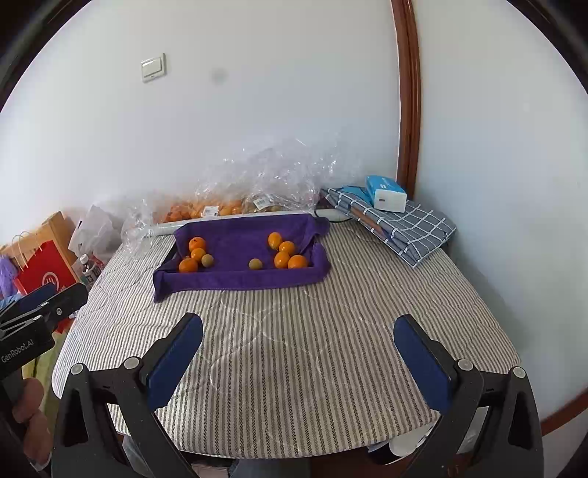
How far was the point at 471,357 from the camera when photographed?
0.246 meters

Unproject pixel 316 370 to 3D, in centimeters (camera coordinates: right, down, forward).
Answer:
(2.5, 16.2, 27.4)

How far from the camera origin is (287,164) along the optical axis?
60.4cm

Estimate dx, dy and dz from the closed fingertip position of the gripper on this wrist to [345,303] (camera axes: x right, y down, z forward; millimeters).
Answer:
(79, 53, 241)

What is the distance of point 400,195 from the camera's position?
52.9cm

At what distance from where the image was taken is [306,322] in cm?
34.3

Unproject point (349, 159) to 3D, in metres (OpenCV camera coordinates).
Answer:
(0.169, -0.295, 0.687)

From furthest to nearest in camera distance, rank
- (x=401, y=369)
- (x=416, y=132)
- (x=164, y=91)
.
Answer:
(x=416, y=132) > (x=164, y=91) > (x=401, y=369)

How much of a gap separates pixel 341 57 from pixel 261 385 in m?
0.817

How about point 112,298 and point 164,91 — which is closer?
point 112,298

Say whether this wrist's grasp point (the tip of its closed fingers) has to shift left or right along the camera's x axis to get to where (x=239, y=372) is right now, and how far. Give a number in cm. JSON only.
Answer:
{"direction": "left", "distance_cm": 8.2}

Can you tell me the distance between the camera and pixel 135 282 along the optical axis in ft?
1.401

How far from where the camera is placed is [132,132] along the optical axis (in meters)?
0.529

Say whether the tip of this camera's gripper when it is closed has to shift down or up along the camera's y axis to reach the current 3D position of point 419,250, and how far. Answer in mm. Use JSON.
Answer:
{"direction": "up", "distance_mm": 35}

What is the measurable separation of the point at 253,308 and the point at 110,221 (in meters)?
0.668

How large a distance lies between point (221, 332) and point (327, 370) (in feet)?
0.566

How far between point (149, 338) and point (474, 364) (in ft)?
1.753

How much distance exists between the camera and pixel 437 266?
0.427 m

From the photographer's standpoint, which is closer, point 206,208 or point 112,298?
point 112,298

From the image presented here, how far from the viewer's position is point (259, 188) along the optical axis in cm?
62.2

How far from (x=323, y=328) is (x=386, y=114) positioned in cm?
67.9

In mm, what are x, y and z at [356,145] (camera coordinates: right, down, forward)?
(190, -340, 661)

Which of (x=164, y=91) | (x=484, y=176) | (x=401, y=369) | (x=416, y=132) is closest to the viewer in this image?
(x=401, y=369)

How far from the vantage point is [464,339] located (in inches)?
10.88

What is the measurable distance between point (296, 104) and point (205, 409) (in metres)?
0.741

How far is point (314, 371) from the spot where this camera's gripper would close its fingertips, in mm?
193

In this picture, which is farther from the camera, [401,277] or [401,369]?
[401,277]
